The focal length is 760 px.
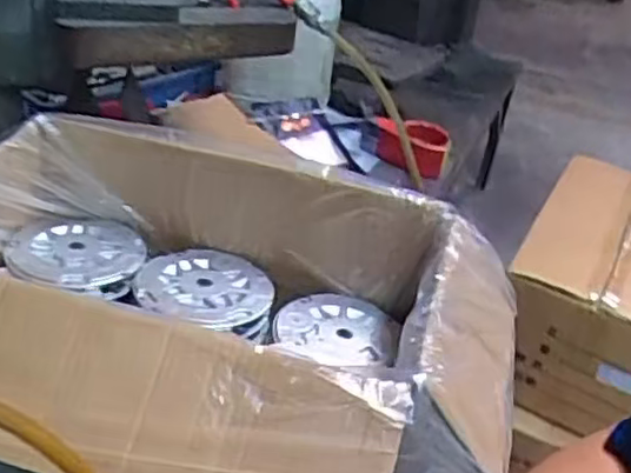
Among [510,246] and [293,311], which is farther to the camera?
[510,246]

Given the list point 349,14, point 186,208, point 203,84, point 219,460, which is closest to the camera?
point 219,460

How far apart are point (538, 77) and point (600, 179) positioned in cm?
142.5

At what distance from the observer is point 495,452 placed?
0.58 m

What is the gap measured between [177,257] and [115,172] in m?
0.11

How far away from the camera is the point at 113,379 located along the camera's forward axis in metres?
0.54

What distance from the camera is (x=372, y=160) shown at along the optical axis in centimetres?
119.9

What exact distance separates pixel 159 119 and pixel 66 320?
564 millimetres

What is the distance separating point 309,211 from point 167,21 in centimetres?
24.5

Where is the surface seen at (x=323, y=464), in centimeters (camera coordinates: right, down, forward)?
(0.5, 15.3, 51.4)

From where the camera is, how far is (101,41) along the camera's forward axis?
0.78m

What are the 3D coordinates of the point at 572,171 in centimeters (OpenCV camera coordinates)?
(42.1, -10.7, 125.0)

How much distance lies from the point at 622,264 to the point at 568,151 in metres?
1.79

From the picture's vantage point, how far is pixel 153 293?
735 millimetres

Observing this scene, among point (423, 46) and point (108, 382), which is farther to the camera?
point (423, 46)

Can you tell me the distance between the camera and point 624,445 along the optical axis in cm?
38.4

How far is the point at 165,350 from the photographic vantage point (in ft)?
1.79

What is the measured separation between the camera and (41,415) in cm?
52.5

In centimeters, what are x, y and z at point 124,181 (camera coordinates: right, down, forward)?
(-20.3, -5.8, 79.4)

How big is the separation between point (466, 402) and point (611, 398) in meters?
0.60

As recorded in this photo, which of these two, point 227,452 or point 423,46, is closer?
point 227,452

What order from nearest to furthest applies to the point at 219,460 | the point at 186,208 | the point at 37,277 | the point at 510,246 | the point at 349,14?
the point at 219,460, the point at 37,277, the point at 186,208, the point at 349,14, the point at 510,246

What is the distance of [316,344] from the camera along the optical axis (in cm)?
71.8
